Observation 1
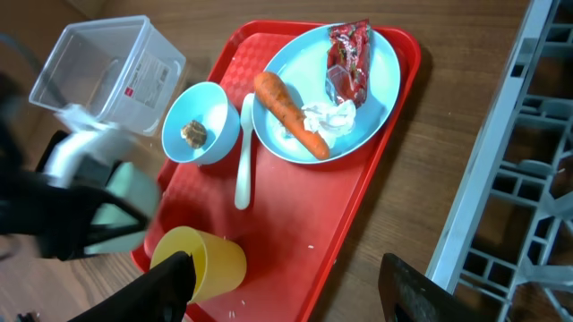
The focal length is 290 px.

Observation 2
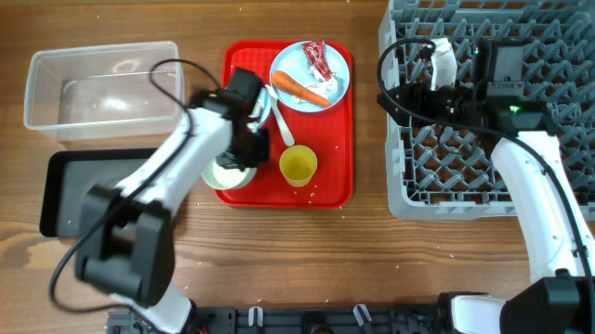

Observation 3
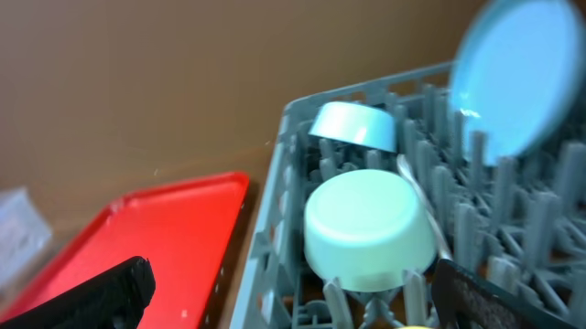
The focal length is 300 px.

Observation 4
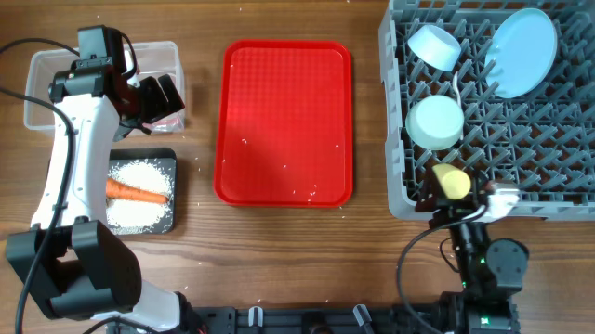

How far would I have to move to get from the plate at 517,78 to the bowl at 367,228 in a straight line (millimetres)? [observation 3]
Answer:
252 mm
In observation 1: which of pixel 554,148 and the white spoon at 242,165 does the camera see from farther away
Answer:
the white spoon at 242,165
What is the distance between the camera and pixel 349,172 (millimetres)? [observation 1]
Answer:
317 mm
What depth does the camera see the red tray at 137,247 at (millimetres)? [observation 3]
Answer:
446 mm
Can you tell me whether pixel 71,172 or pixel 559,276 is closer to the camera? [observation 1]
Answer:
pixel 559,276
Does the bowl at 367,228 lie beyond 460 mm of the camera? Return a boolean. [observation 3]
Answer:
false
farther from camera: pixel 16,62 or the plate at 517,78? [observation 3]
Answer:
pixel 16,62
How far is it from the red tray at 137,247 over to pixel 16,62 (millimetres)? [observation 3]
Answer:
477 mm
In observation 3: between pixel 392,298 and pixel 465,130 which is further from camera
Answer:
pixel 465,130
